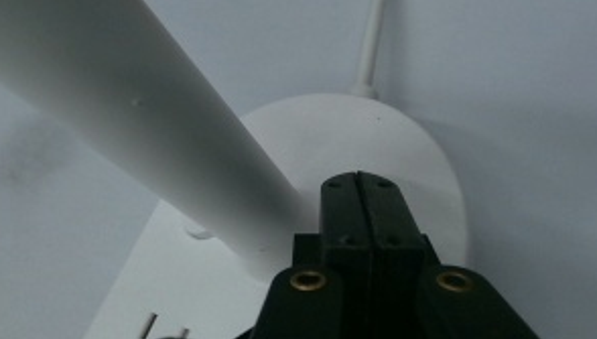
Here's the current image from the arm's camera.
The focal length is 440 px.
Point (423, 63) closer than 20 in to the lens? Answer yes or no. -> yes
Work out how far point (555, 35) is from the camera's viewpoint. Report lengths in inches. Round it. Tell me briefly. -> 6 in.
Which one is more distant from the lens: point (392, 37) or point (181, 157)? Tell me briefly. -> My answer is point (392, 37).
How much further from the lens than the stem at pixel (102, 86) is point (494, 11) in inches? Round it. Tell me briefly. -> Point (494, 11) sits 4 in further back.
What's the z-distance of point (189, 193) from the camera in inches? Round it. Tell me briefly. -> Depth: 3 in.
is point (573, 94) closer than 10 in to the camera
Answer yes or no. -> yes
